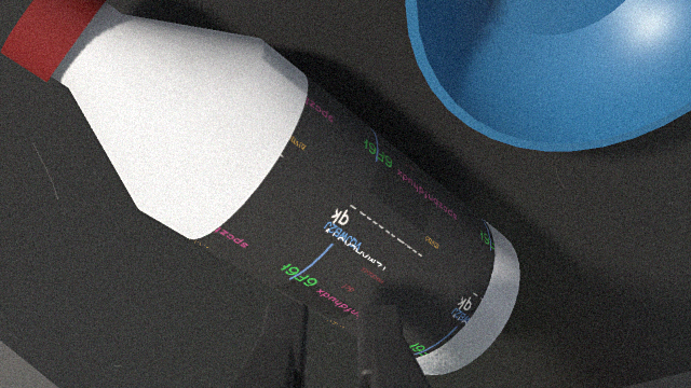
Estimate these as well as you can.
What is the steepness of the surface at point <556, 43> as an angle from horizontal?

Roughly 36 deg

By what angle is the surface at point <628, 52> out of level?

Roughly 46 deg

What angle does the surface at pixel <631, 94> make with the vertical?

Roughly 24 deg

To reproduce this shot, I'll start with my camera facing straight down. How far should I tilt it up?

Roughly 38 deg

